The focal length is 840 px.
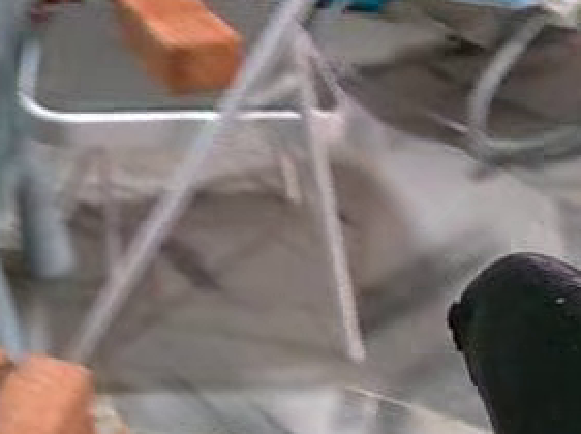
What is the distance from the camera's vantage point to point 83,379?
0.88 meters

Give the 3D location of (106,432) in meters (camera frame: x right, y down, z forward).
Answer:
(-0.224, 0.264, 0.995)

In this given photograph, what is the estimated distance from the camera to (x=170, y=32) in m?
0.96

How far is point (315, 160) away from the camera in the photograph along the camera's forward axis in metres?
0.98

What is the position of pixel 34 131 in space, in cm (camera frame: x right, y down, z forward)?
(-28.8, -9.7, 91.7)

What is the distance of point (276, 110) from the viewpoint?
960mm

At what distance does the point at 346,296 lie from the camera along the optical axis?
44.19 inches

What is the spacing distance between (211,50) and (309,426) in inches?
19.48

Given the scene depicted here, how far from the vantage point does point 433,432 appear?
110.8cm

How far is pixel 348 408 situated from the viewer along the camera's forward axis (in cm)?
112.8

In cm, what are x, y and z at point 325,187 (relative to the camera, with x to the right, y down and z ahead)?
(3.8, -3.4, 100.7)

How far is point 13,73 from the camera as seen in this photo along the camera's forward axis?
1.01 meters

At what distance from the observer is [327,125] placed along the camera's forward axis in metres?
0.98
